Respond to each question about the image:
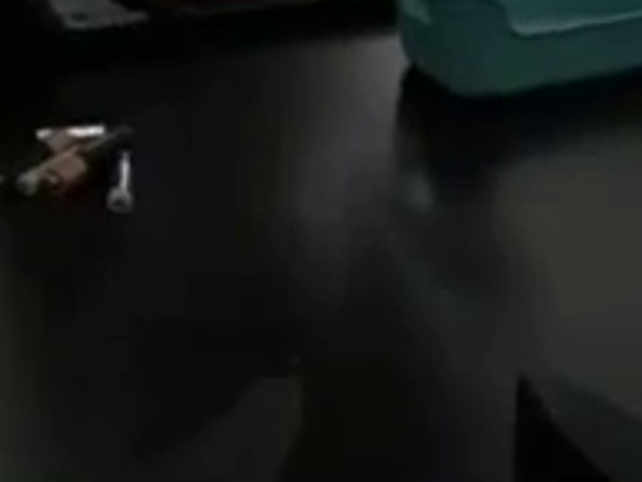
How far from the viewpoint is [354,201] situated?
46.7cm

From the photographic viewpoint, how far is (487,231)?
0.445 metres

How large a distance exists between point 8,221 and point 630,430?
0.398m

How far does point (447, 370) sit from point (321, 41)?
0.331 meters

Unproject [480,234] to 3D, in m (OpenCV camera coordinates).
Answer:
(0.065, -0.003, 0.443)

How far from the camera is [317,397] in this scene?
349 millimetres

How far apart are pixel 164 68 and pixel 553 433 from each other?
1.790ft

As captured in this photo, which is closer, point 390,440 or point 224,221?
point 390,440

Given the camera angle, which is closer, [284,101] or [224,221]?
[224,221]

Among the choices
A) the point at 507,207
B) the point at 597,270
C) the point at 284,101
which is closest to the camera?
the point at 597,270

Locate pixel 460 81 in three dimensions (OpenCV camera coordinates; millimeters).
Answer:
(72, -83, 561)

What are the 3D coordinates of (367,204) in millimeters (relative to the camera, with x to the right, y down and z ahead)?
(20, -16, 464)

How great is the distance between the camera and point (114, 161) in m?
0.500

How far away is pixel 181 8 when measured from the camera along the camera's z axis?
0.657 meters

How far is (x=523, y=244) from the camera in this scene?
434 mm

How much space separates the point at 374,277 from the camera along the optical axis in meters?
0.415

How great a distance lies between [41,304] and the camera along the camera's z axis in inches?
15.74

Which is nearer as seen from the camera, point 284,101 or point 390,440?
point 390,440

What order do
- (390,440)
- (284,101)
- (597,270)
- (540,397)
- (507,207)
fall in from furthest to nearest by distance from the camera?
(284,101) > (507,207) > (597,270) > (390,440) > (540,397)

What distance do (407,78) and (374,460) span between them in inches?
12.21

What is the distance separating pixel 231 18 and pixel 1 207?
0.243 m

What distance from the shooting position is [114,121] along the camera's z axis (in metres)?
0.546

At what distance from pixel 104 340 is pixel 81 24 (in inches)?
11.93
